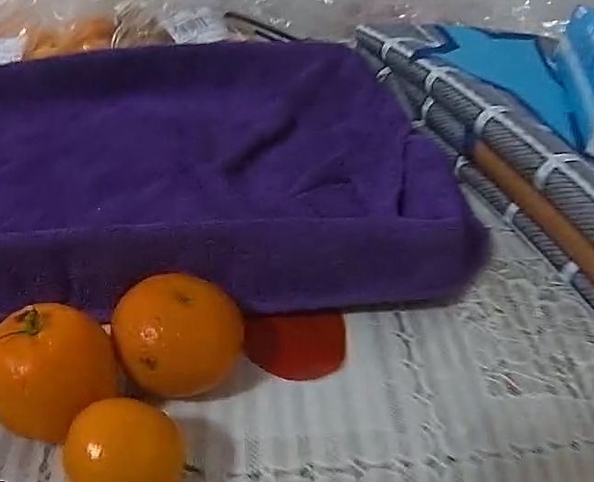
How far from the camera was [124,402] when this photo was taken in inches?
5.41

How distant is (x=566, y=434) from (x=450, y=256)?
7.5 centimetres

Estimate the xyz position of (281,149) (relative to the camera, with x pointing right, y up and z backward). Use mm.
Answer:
(-7, 48, -292)

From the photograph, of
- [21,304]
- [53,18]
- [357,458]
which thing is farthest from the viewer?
[53,18]

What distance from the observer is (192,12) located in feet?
1.282

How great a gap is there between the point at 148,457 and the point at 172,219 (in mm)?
127

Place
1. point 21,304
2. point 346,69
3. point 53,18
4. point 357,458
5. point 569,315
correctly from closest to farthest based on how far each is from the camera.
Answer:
point 357,458 → point 21,304 → point 569,315 → point 346,69 → point 53,18

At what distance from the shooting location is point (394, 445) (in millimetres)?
163

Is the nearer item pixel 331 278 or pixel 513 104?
pixel 331 278

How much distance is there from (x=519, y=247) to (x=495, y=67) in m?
0.139

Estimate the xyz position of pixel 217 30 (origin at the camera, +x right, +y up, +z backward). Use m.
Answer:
(-0.050, 0.153, -0.383)

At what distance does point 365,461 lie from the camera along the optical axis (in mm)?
158

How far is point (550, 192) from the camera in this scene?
229 millimetres

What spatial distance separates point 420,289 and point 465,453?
0.203 ft

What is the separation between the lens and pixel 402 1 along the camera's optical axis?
1.398 ft

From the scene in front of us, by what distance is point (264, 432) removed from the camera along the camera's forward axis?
0.538ft

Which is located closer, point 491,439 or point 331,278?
point 491,439

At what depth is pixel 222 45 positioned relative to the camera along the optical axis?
1.116 feet

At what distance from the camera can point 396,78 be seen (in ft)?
1.044

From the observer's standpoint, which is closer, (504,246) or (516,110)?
(504,246)

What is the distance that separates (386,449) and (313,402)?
28 mm

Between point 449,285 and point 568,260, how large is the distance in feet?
0.226

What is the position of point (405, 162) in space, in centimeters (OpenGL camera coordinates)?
(4.8, 3.5, -24.5)
